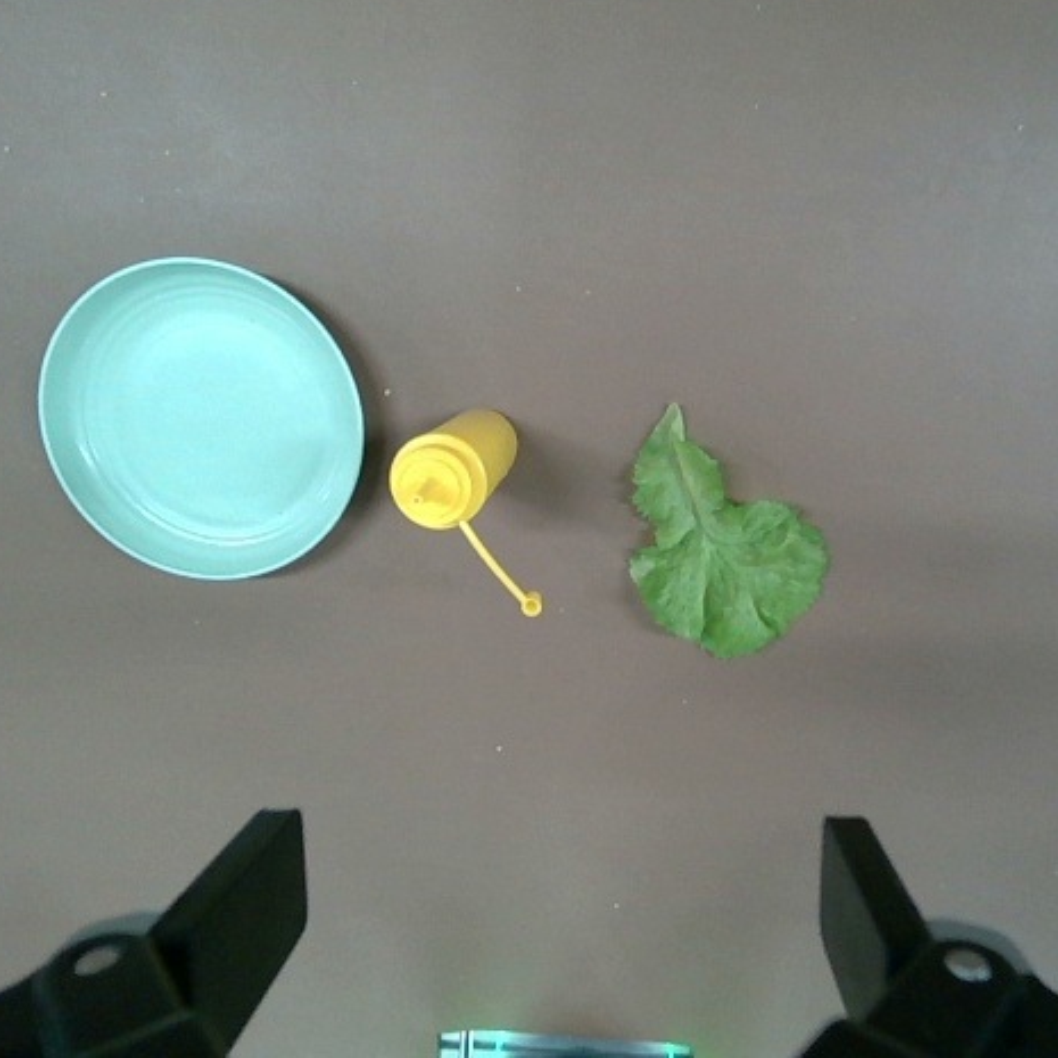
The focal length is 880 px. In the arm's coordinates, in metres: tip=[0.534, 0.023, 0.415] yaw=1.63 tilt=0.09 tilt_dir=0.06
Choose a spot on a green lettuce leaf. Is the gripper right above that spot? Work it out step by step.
Green lettuce leaf: at (724, 558)
Where the gripper would land: (605, 477)
Gap right in the picture ~ 0.077 m
Gap up in the picture ~ -0.053 m
Picture right, in the arm's axes = (cos(yaw), sin(yaw)) = (cos(1.63), sin(1.63)) = (-0.059, 0.998)
Picture up, in the arm's axes = (-sin(yaw), cos(yaw)) = (-0.998, -0.059)
Move = gap right * picture right + gap up * picture up = 0.077 * (-0.059, 0.998) + (-0.053) * (-0.998, -0.059) = (0.048, 0.080) m
Goal = tip + move = (0.534, 0.023) + (0.048, 0.080) = (0.582, 0.103) m
Distance to move = sqrt(0.048**2 + 0.080**2) = 0.093 m
Lined up (within 0.02 m)? 0.093 >= 0.02, so no
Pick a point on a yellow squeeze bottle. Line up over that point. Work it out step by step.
Yellow squeeze bottle: at (453, 469)
Where the gripper would land: (605, 477)
Gap right in the picture ~ -0.068 m
Gap up in the picture ~ 0.029 m
Picture right, in the arm's axes = (cos(yaw), sin(yaw)) = (cos(1.63), sin(1.63)) = (-0.059, 0.998)
Picture up, in the arm's axes = (-sin(yaw), cos(yaw)) = (-0.998, -0.059)
Move = gap right * picture right + gap up * picture up = -0.068 * (-0.059, 0.998) + 0.029 * (-0.998, -0.059) = (-0.025, -0.070) m
Goal = tip + move = (0.534, 0.023) + (-0.025, -0.070) = (0.509, -0.047) m
Distance to move = sqrt((-0.025)**2 + (-0.070)**2) = 0.074 m
Already lined up (within 0.02 m)? 0.074 >= 0.02, so no
